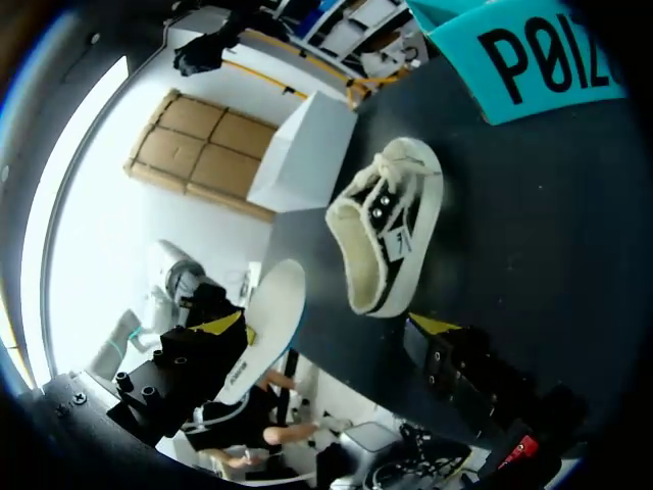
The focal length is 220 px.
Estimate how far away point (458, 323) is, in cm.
18.6
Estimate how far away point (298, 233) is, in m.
0.613
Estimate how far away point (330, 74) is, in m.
1.779
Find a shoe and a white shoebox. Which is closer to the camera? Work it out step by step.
Shoe: at (382, 219), depth ≈ 22.4 cm
White shoebox: at (298, 173), depth ≈ 46.6 cm
Compare the depths: 22.4 < 46.6
Answer: shoe
